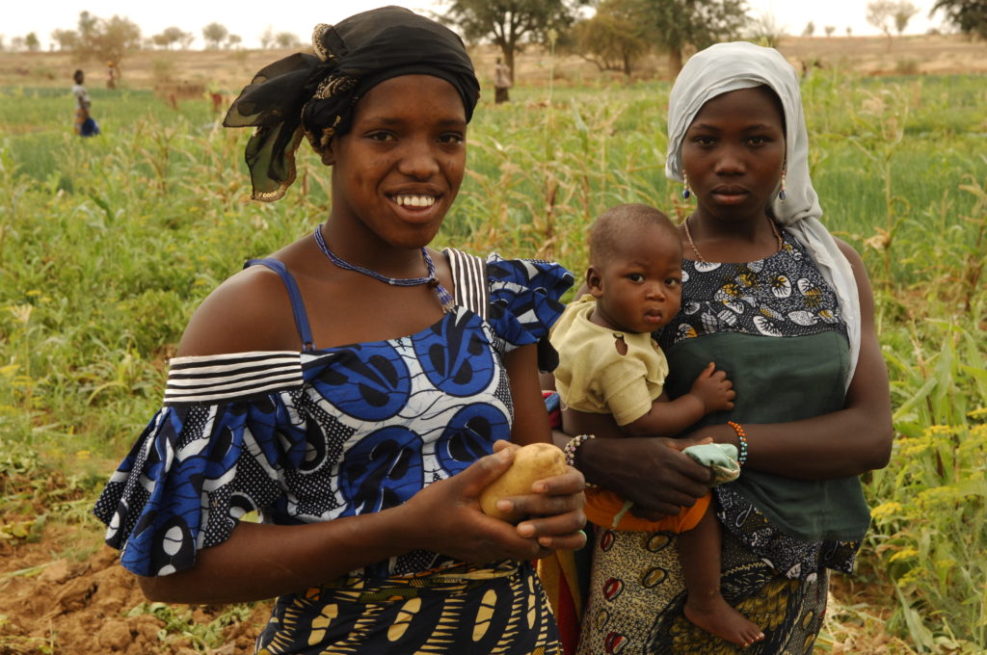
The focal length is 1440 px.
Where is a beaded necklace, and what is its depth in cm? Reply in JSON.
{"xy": [392, 280], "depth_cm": 192.1}
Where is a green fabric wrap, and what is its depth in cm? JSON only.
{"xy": [780, 401], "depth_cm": 217.3}
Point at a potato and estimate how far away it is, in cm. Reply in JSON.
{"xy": [522, 476], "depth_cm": 174.3}
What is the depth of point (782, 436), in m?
2.138
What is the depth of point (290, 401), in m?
1.765
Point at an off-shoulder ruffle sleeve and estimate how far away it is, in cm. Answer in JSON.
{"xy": [204, 458], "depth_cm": 172.3}
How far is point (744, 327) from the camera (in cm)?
218.5
